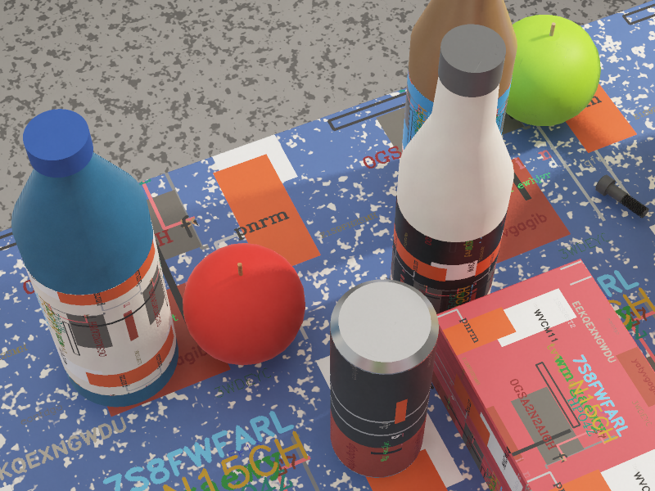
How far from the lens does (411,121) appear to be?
733 mm

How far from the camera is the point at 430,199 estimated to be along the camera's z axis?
0.627 metres

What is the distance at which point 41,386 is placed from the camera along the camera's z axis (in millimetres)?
730

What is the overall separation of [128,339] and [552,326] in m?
0.230

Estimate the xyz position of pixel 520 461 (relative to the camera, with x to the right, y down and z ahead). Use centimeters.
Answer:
(9.9, 11.1, 63.3)

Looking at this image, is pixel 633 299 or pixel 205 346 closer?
pixel 205 346

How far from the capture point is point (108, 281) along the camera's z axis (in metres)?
0.613

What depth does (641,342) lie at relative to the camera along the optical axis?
0.745 meters

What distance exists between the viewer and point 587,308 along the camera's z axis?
68.3 centimetres

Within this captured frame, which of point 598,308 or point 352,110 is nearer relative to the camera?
point 598,308

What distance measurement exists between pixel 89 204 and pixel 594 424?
0.282m

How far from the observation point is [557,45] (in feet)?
2.583

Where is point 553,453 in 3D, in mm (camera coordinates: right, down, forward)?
(116, 107, 636)

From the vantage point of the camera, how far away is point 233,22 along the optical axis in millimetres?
1754

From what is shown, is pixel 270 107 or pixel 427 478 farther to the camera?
pixel 270 107

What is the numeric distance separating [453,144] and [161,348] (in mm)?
212

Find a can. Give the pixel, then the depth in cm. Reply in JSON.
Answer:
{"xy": [381, 376], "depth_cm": 59.0}

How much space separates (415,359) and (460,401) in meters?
0.107
